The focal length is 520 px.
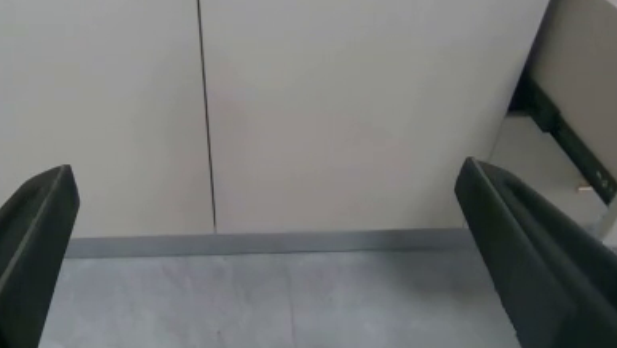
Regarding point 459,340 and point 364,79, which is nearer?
point 364,79

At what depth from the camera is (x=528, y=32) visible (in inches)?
25.93

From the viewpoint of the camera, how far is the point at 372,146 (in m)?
0.745

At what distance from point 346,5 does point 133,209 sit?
1.400 feet

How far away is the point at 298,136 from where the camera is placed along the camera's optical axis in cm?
71.5

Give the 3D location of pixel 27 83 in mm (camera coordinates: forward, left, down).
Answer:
(597, 344, -112)

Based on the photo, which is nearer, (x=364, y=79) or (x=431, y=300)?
(x=364, y=79)

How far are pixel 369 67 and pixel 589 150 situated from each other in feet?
0.844

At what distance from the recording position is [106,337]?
0.776 metres

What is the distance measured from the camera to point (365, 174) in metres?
0.782

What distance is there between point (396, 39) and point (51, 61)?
40.9 centimetres

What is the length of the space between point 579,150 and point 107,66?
550 millimetres

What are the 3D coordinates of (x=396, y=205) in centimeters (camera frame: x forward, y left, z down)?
(83.8, -13.3, 5.0)

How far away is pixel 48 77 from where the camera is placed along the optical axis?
1.957 feet

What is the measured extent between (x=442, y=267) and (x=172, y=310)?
1.583 ft

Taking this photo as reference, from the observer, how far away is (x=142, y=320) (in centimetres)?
81.3

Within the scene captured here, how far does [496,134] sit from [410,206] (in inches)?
6.55

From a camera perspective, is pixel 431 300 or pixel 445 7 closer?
pixel 445 7

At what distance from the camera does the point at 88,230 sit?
78.1cm

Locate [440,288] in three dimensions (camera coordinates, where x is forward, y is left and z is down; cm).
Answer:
(92.3, -22.3, 19.7)

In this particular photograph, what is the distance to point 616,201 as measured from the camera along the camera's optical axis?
1.854 feet
